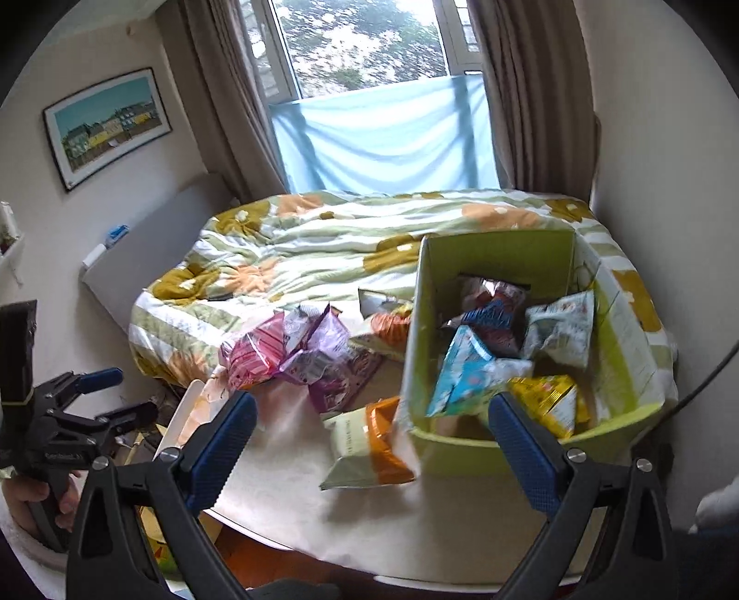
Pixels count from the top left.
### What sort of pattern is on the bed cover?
It has green and white stripes with large orange and mustard-brown flowers.

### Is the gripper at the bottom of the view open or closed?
open

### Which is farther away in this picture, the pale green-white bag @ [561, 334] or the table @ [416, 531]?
The pale green-white bag

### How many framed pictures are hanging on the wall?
one

